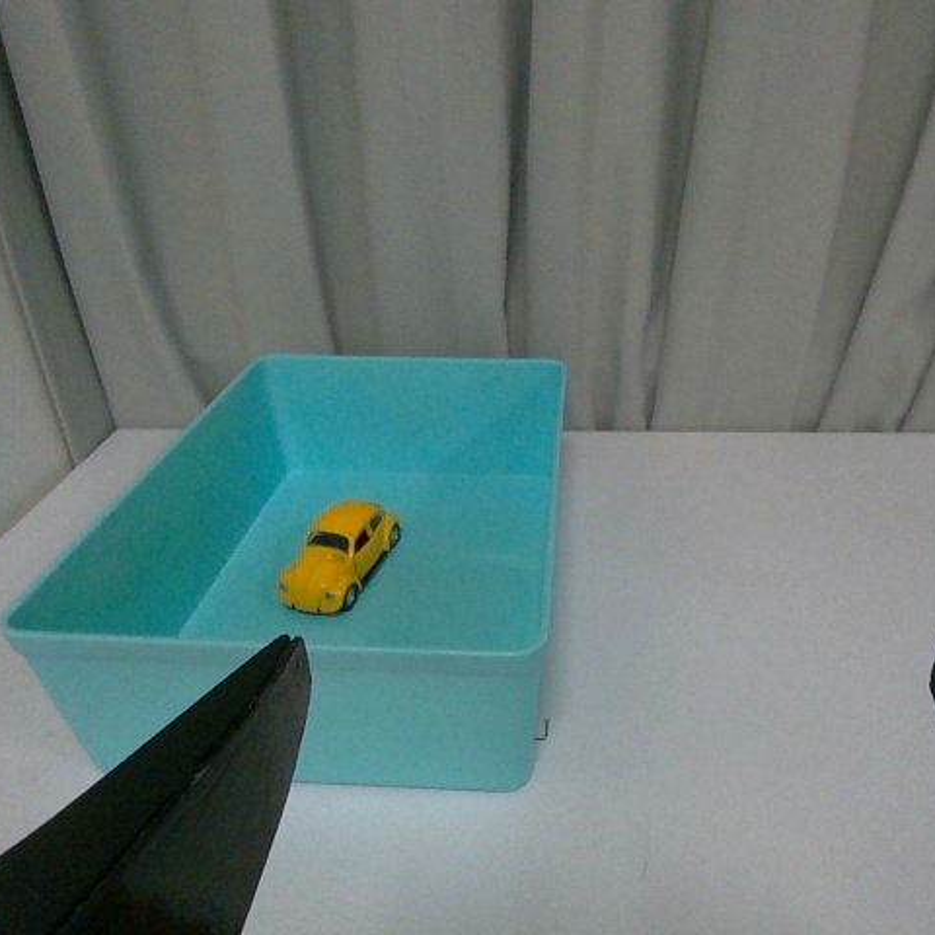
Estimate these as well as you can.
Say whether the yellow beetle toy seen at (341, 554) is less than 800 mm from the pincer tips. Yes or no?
Yes
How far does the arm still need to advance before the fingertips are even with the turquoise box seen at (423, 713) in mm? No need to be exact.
165 mm
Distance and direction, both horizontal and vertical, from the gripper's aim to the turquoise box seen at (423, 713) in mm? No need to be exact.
59 mm to the left, 189 mm down
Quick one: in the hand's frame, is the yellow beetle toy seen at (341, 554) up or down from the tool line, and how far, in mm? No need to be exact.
209 mm down
